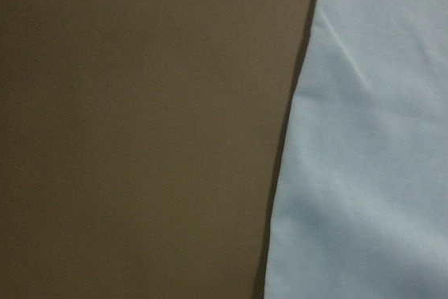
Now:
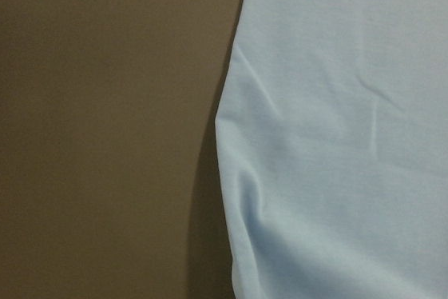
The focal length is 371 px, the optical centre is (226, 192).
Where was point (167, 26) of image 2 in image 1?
out of view
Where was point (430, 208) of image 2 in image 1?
out of view
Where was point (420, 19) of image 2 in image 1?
out of view
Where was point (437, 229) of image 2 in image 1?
out of view
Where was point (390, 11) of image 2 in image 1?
out of view
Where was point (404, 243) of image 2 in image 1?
out of view
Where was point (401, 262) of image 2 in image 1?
out of view
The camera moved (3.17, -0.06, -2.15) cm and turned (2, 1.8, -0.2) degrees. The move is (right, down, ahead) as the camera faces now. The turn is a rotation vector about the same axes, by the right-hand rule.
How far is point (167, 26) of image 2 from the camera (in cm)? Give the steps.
Match in image 1: out of view, so can't triangulate
Depth by eye ≈ 18.6 cm
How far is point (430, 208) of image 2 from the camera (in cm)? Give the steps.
Match in image 1: out of view, so can't triangulate
Depth by eye ≈ 19.4 cm
